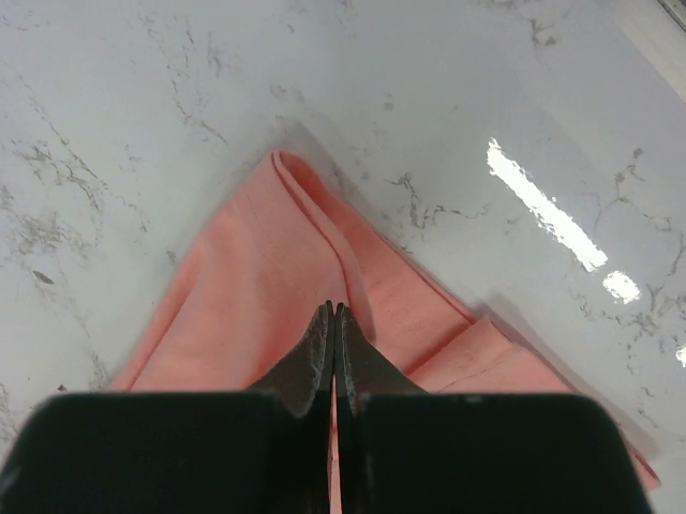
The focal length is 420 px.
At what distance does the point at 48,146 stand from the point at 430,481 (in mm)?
249

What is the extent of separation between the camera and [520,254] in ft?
0.57

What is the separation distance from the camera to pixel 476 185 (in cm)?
16.8

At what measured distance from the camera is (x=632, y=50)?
142 mm

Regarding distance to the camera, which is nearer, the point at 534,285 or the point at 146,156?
the point at 534,285

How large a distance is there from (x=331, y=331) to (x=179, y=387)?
0.15 m

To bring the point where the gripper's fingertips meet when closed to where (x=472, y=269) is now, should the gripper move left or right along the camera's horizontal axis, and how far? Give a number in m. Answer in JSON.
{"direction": "right", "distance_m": 0.059}

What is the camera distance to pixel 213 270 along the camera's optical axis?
0.666 feet

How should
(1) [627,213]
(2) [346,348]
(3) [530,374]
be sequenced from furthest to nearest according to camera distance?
(3) [530,374] → (1) [627,213] → (2) [346,348]

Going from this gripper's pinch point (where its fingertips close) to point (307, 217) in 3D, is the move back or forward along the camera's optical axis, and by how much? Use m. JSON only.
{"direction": "forward", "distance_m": 0.032}

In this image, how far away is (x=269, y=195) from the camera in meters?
0.18

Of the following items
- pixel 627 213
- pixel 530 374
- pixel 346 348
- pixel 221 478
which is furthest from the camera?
pixel 530 374

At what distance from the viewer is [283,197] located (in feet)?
0.59

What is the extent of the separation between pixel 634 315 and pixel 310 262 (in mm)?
137

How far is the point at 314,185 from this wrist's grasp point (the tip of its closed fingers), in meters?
0.06

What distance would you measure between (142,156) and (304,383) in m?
0.17

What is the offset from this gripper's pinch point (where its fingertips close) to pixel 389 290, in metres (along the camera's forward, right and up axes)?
(0.041, 0.024, 0.006)

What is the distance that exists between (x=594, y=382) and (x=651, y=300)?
0.146 feet

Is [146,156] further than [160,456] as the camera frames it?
Yes

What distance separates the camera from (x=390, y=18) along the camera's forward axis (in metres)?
0.15

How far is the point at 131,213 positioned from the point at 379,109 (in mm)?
136

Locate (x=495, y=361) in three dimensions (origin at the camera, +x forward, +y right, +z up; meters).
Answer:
(0.183, 0.068, -0.045)

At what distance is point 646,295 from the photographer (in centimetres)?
16.8

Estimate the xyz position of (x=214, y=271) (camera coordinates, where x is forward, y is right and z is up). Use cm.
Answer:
(20.3, -6.1, -0.7)

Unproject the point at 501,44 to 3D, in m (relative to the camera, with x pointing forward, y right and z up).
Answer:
(0.150, 0.058, 0.077)

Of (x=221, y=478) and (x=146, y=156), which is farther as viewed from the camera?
(x=146, y=156)

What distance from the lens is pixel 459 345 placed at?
0.19 m
